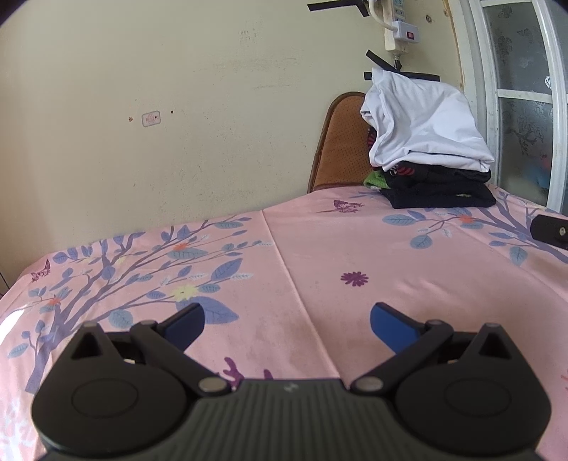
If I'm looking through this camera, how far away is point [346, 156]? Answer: Along the camera's viewing axis, point [346, 156] is 49.9 cm out.
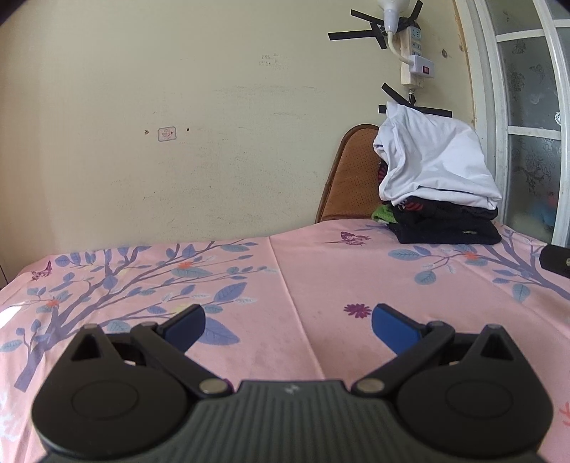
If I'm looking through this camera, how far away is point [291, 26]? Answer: Along the camera's viewing axis, point [291, 26] is 39.5 cm out.
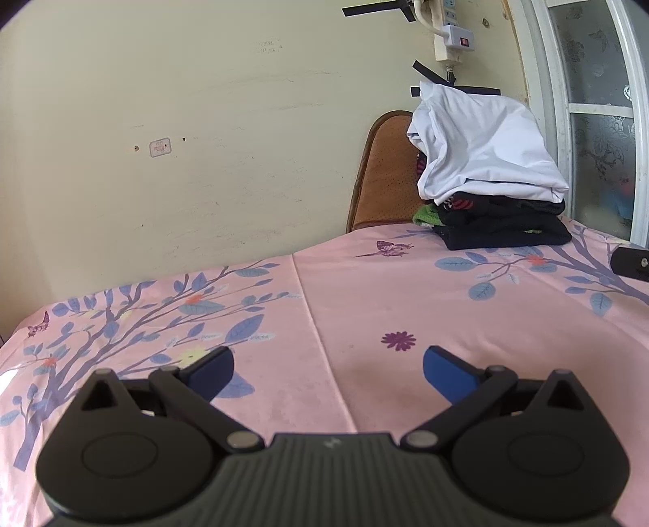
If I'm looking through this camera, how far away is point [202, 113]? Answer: Along the camera's viewing axis, point [202, 113] is 37.4 cm out.
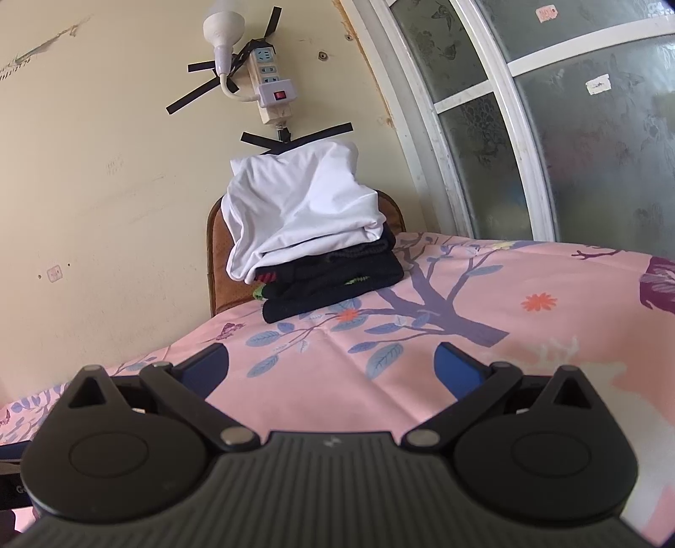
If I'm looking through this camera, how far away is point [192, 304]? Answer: Along the camera's viewing axis, point [192, 304] is 53.5 cm out.
